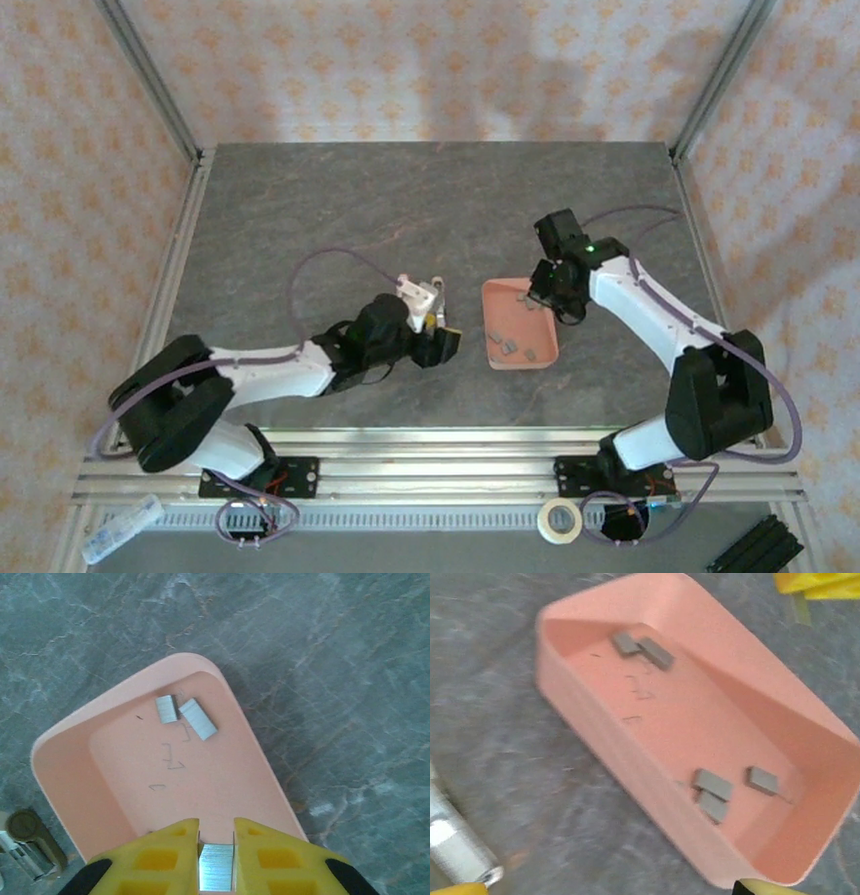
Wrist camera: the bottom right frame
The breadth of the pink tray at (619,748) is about 18.5 cm.
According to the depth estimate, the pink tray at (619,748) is 18.9 cm from the camera.
